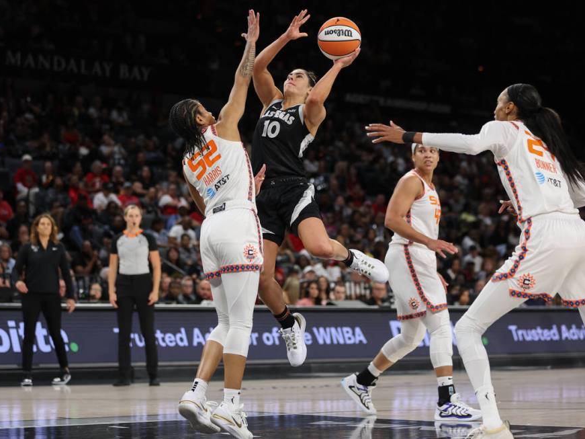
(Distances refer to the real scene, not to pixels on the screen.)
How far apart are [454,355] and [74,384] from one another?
266 inches

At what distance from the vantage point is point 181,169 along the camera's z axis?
70.6ft

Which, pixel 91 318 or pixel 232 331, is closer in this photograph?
pixel 232 331

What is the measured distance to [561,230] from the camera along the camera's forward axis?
222 inches

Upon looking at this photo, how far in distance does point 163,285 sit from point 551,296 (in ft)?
32.1

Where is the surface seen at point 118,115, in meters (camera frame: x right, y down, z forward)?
(-4.50, -2.69, 22.44)

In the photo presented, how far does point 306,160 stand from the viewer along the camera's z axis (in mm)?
24094

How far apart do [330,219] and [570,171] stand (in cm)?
1517

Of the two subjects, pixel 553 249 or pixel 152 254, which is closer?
pixel 553 249

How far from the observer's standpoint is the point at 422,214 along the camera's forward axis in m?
8.24

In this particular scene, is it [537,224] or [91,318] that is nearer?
[537,224]

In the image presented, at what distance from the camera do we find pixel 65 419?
740cm

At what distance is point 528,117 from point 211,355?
2852mm

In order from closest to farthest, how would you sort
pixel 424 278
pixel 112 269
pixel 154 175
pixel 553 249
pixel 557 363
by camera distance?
pixel 553 249 < pixel 424 278 < pixel 112 269 < pixel 557 363 < pixel 154 175

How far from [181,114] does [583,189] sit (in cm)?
292

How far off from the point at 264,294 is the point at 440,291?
1.91 meters

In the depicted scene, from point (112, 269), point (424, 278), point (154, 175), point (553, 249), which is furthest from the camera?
point (154, 175)

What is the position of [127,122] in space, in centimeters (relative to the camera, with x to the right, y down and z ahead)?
(-426, -250, 2244)

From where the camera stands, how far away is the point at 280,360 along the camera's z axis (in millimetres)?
13938

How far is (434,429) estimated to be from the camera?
659 cm

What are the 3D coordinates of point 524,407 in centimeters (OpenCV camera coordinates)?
(223, 181, 836)

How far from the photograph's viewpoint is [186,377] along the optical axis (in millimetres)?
13165

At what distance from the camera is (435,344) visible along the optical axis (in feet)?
26.4
